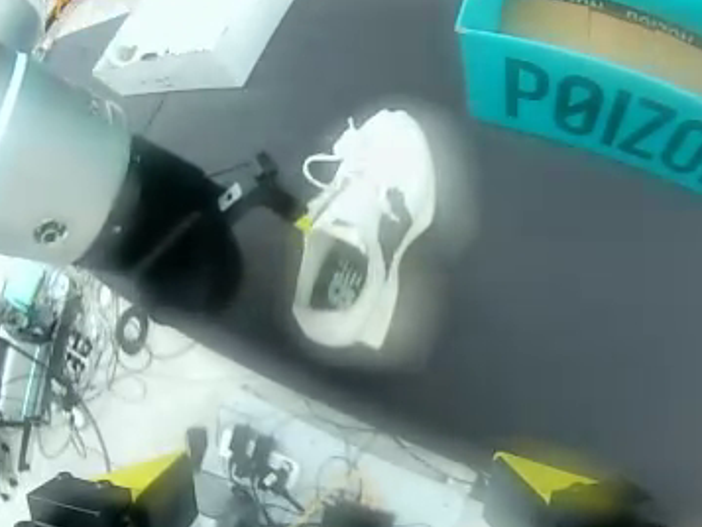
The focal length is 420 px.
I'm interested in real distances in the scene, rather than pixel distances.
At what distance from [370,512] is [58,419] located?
5.433ft

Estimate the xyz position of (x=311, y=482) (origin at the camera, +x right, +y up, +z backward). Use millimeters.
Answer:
(-112, -616, -1054)

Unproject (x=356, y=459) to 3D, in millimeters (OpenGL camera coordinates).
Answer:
(17, -535, -1052)

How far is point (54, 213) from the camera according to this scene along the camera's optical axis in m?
0.151

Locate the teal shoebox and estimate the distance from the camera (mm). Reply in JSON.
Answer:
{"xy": [636, 111], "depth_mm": 333}

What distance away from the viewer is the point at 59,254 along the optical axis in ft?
0.564

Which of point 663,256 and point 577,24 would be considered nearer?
point 663,256

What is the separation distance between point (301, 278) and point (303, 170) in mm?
188

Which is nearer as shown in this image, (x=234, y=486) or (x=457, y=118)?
(x=457, y=118)

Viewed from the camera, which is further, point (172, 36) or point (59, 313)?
point (59, 313)

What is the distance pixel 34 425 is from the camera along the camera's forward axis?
1.592 metres

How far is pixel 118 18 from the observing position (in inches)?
37.52

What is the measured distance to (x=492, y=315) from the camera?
425 millimetres

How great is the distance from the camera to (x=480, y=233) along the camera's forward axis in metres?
0.454

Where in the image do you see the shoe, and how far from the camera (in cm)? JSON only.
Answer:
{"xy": [360, 236], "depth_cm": 38.8}

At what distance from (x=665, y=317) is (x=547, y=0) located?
49.6 cm

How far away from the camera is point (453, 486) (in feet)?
3.270

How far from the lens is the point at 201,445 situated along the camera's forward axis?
127.6cm

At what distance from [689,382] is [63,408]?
7.334 ft
